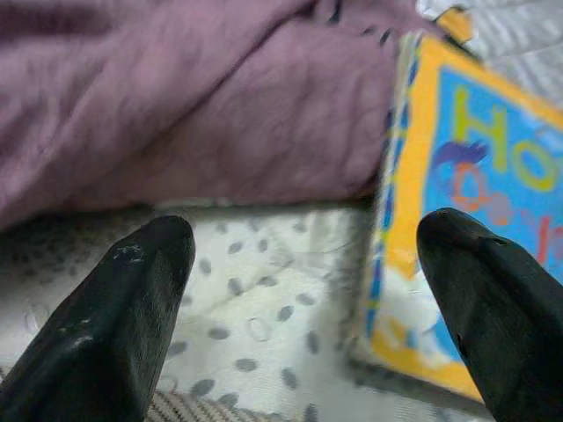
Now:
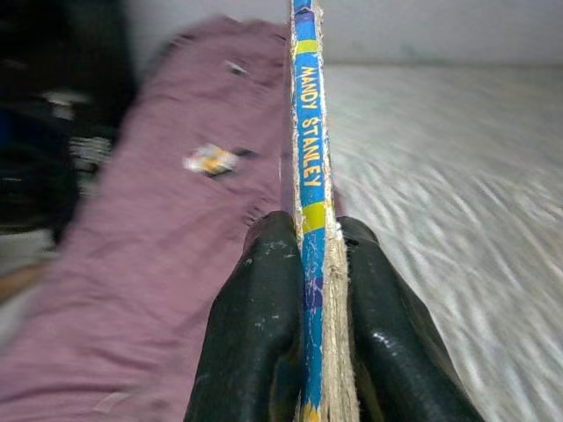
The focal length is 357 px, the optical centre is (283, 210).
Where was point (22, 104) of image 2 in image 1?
out of view
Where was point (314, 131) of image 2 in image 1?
moved
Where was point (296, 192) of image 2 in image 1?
moved
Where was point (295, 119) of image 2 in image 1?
moved
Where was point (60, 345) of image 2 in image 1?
out of view
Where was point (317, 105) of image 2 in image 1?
moved
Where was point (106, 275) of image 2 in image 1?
out of view
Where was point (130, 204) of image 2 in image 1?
out of view
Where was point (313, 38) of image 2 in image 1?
out of view
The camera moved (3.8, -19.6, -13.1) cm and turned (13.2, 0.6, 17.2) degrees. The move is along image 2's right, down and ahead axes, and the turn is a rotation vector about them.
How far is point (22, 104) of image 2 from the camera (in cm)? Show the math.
In image 1: out of view, so can't triangulate
Depth ≈ 94.6 cm
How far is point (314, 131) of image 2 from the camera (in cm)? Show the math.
In image 1: it moved, so can't triangulate
Depth ≈ 9.7 cm
